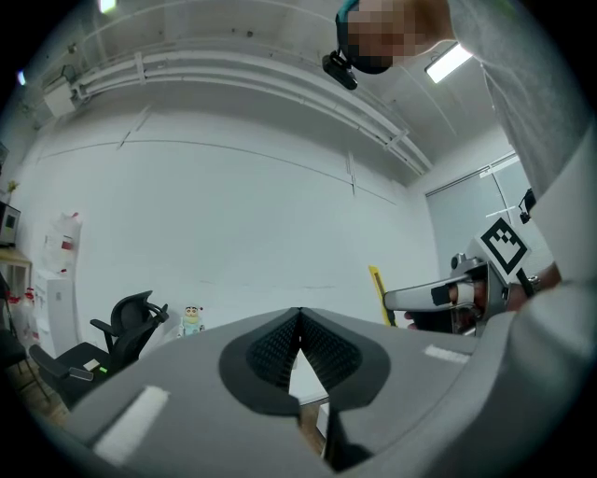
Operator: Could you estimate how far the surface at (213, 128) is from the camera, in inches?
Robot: 40.9
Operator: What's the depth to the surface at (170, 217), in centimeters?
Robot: 77.6
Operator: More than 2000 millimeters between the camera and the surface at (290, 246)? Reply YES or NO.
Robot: NO
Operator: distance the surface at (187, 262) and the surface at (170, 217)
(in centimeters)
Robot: 34.9
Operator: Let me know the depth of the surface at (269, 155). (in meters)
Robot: 1.177
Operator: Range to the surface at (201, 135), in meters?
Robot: 0.977
